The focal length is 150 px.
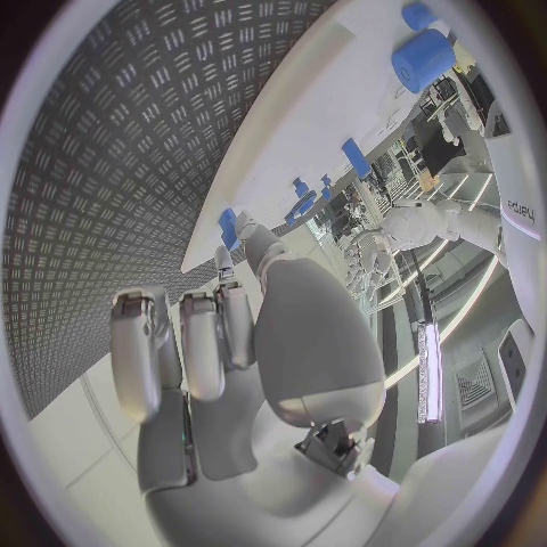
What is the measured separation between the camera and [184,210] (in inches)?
4.20

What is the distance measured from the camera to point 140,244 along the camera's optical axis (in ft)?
0.311

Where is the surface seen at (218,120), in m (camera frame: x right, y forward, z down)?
(-0.027, 0.065, -0.067)

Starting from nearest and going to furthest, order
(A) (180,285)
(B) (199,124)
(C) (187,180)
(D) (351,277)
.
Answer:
(B) (199,124), (C) (187,180), (A) (180,285), (D) (351,277)

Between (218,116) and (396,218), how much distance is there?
0.402 m

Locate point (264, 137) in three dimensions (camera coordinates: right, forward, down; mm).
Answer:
(-2, 78, -65)

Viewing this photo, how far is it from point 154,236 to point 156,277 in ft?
0.240

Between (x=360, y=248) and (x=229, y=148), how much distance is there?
36.9 centimetres

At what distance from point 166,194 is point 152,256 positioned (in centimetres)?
6.4

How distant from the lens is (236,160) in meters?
0.089

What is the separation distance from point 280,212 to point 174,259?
176 millimetres

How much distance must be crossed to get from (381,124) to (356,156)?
0.119 meters

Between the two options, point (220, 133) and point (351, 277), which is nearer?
point (220, 133)

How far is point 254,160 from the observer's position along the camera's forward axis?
0.091m

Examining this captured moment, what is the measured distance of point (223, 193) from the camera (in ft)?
0.360

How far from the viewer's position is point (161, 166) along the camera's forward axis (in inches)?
2.49

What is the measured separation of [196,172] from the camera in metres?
0.086

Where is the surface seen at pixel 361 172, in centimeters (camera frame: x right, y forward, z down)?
(10.2, 13.7, -8.9)

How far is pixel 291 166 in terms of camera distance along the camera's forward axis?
13.1 centimetres

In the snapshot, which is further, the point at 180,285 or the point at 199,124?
the point at 180,285

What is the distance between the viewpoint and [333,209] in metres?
1.832

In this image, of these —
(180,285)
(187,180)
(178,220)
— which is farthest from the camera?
(180,285)
